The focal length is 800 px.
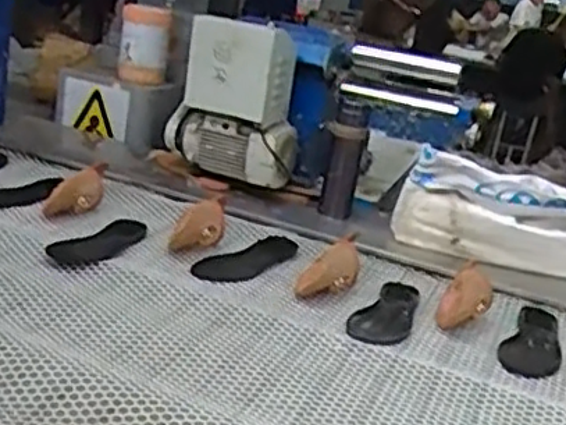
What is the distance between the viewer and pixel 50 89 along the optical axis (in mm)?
2047

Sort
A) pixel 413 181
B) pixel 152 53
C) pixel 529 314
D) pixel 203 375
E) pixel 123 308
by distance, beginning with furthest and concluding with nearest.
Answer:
pixel 152 53 → pixel 413 181 → pixel 529 314 → pixel 123 308 → pixel 203 375

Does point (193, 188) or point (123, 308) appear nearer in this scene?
point (123, 308)

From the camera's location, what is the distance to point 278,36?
4.896 feet

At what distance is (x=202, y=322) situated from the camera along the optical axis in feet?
3.87

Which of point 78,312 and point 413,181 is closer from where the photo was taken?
point 78,312

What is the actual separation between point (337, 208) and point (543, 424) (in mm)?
699

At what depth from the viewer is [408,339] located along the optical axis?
122.6cm

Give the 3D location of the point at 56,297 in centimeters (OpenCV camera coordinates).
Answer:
(-32.9, 12.3, 115.2)

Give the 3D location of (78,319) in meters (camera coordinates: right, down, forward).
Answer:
(-0.287, 0.150, 1.114)

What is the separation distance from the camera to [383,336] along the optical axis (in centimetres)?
122.7

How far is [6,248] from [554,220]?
950 millimetres

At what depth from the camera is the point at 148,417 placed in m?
0.95

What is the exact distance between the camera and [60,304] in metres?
1.14

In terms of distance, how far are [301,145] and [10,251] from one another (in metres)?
0.64

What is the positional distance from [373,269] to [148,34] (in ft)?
2.69

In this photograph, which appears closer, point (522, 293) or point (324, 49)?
point (522, 293)

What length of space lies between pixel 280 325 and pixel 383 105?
0.58 metres

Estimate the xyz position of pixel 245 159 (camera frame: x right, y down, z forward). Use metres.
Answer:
(-0.077, -0.108, 1.627)

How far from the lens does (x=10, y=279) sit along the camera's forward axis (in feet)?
3.87

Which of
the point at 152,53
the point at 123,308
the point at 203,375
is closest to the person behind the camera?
the point at 203,375

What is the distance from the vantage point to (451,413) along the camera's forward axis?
1043 mm

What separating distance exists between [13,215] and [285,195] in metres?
0.56
